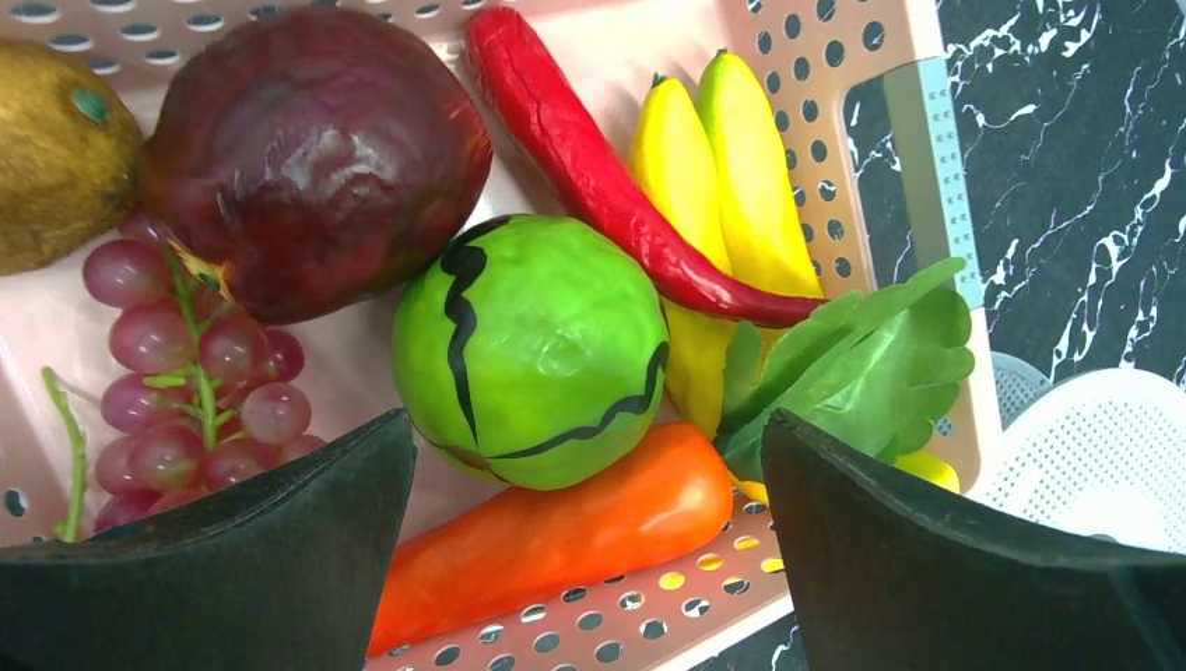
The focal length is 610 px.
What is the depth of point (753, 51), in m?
0.232
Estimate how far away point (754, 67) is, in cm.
23.4
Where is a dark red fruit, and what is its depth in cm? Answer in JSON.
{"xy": [315, 155], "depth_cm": 13.2}
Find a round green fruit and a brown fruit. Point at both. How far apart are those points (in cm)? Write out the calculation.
Round green fruit: at (532, 343), depth ≈ 14.8 cm
Brown fruit: at (49, 155), depth ≈ 12.9 cm
Offset across the image ≈ 11.0 cm
Depth offset = 14.8 - 12.9 = 1.9 cm
Distance = √(offset across the image² + depth offset²) = √(11.0² + 1.9²) = 11.2 cm
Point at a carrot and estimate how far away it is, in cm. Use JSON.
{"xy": [560, 537], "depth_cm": 18.8}
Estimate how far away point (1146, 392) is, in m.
0.255
